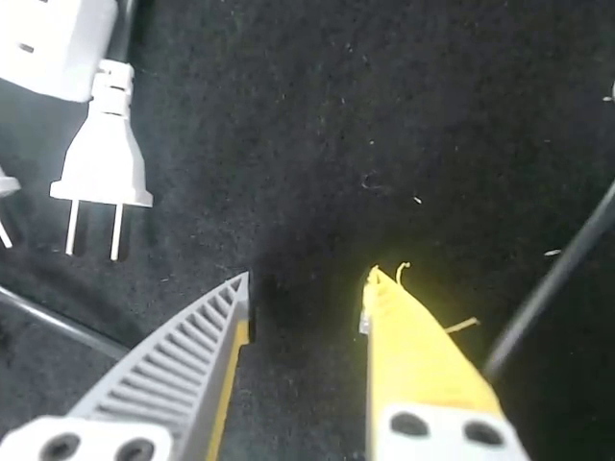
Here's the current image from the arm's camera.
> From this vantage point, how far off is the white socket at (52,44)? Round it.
10 cm
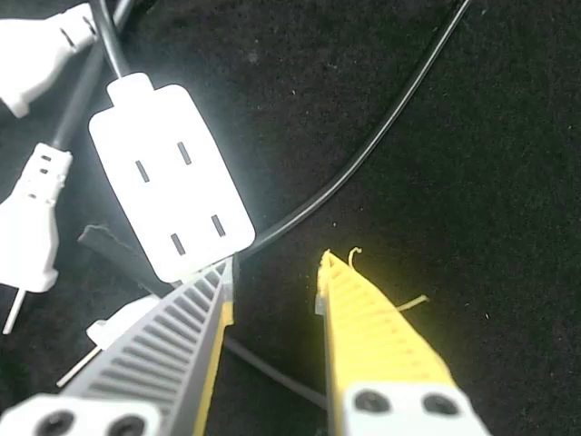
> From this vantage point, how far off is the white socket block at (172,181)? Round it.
11 cm
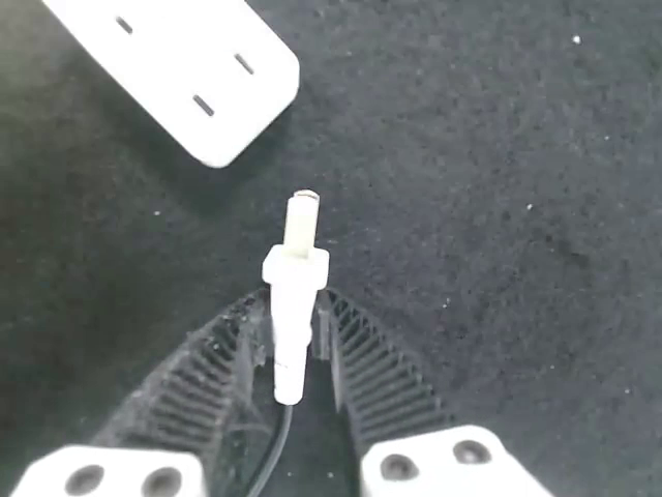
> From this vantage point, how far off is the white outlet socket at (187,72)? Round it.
9 cm
